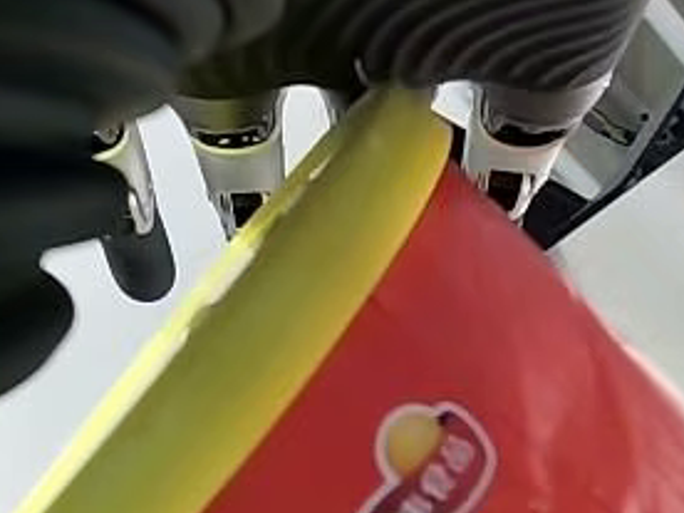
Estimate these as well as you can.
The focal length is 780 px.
Taking depth into account, point column 531, row 3 and point column 254, row 444 are 6 centimetres apart.
The range from the camera to point column 548, row 28 is 9 centimetres.
Seen from the camera, point column 531, row 3 lies at a depth of 9 centimetres.
From where the picture was taken, point column 254, row 395 is about 8 centimetres away.
